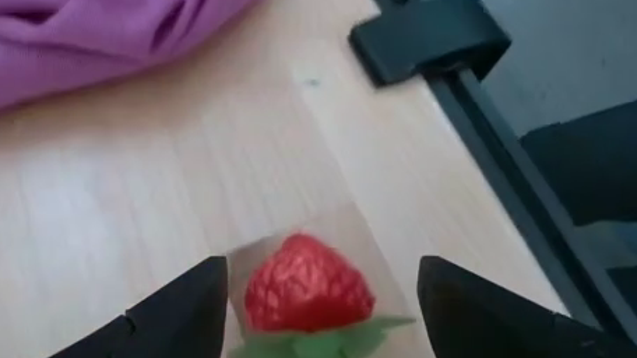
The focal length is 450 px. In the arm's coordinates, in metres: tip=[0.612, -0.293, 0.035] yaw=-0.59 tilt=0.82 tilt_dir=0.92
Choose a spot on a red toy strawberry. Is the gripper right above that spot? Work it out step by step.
Red toy strawberry: at (315, 327)
Where the gripper would land: (327, 280)
Error right in the image: about -0.003 m
Error up in the image: about -0.010 m
Image right, in the arm's axes = (cos(yaw), sin(yaw)) = (cos(-0.59), sin(-0.59)) = (0.831, -0.556)
Image up, in the arm's axes = (-sin(yaw), cos(yaw)) = (0.556, 0.831)
Move = error right * image right + error up * image up = -0.003 * (0.831, -0.556) + (-0.010) * (0.556, 0.831) = (-0.008, -0.007) m
Target = tip + move = (0.612, -0.293) + (-0.008, -0.007) = (0.604, -0.300) m
Length of the move = sqrt((-0.008)^2 + (-0.007)^2) = 0.011 m
Lined up (within 0.02 m)? 0.011 < 0.02, so yes
